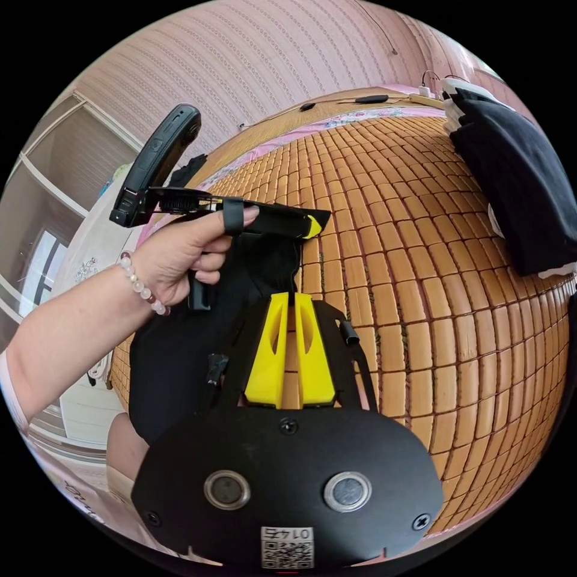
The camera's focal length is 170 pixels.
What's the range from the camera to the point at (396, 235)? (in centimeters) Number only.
14.0

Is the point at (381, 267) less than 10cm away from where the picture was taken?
No.

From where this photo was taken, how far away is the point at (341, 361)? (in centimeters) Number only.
7.0

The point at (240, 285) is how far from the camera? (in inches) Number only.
7.9

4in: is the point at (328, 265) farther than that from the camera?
Yes.

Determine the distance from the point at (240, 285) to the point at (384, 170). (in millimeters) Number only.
255

